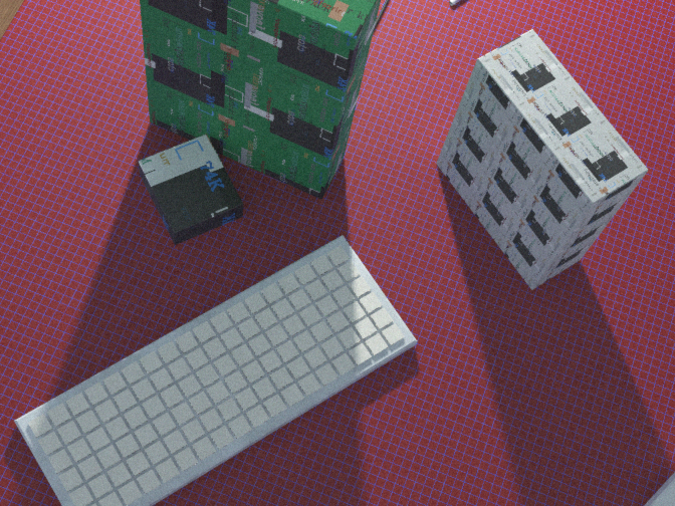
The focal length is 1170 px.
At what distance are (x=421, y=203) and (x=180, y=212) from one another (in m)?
0.246

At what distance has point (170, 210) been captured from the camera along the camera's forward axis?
112.8 centimetres

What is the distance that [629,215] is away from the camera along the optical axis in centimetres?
121.4

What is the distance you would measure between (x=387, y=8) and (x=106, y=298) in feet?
1.469

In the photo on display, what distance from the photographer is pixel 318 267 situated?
3.727ft

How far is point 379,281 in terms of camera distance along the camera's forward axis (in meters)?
1.155

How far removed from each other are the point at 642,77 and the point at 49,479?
0.749m

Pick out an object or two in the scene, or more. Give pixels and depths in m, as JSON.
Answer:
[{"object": "keyboard", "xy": [216, 384], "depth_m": 1.079}, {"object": "box", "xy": [536, 159], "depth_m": 1.030}]

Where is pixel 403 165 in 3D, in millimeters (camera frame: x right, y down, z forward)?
(68, -91, 1209)

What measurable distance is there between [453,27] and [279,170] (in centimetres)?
27.3

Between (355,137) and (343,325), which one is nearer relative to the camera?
(343,325)

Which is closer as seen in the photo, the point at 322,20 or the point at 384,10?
the point at 322,20

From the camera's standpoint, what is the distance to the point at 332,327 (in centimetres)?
111.3

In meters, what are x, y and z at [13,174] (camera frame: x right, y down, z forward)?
(-0.322, -0.078, 1.159)

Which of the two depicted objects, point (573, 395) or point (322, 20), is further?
point (573, 395)

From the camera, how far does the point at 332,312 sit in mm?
1122

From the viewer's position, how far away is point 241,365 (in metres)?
1.092

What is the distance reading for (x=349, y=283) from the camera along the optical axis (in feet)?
3.716
